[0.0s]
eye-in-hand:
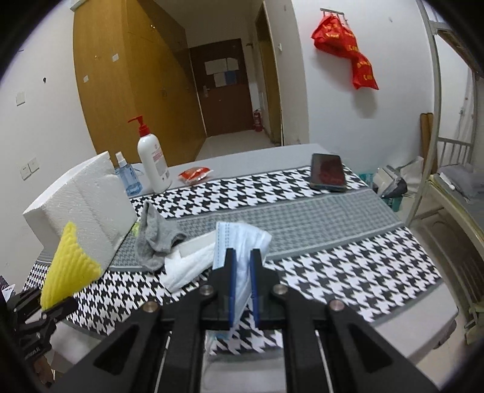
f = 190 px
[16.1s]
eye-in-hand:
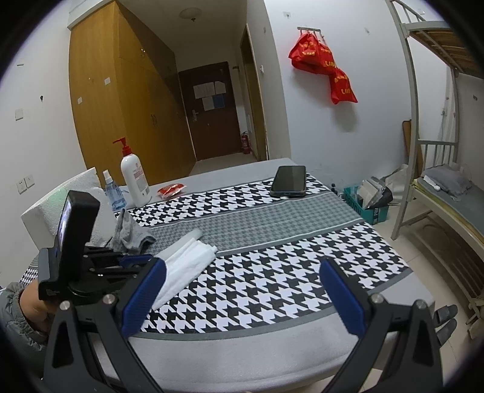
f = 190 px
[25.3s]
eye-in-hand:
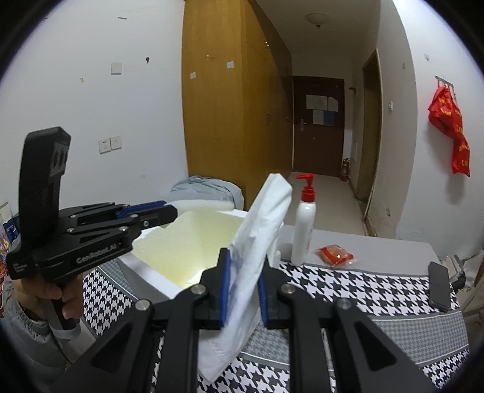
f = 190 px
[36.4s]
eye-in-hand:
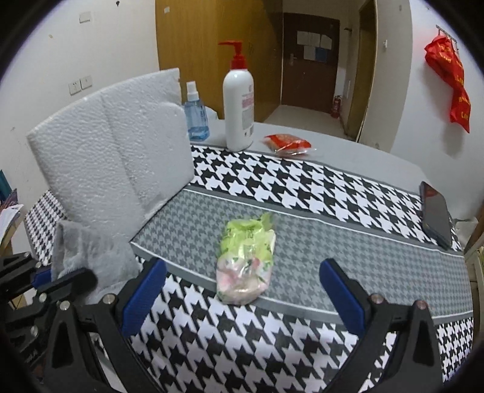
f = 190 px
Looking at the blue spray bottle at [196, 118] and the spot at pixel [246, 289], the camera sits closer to the spot at pixel [246, 289].
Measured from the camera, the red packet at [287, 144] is 0.294 metres away.
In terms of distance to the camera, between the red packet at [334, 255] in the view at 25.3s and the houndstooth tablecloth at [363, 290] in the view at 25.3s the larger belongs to the red packet.
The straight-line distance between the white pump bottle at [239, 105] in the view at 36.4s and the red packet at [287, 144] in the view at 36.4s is 0.102 metres.
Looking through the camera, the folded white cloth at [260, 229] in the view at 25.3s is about 0.103 metres away.
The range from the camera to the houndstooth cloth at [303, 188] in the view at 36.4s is 0.250 metres.
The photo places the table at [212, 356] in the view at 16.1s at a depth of 0.132 metres.
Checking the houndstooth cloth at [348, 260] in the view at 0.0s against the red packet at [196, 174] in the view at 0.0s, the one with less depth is the houndstooth cloth.
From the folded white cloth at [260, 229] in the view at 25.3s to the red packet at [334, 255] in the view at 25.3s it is 0.348 metres.
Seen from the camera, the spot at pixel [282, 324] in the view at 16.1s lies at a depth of 0.155 metres.
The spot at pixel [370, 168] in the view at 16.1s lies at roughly 1.441 metres from the camera.
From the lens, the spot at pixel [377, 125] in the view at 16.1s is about 1.249 metres away.
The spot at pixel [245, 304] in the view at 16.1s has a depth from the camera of 0.185 metres.
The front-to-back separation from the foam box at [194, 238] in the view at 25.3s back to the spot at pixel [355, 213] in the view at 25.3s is 1.763 metres.
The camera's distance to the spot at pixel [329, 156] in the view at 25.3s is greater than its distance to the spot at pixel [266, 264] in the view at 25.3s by 3.277 metres.
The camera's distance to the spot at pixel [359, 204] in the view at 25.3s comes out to 2.323 metres.
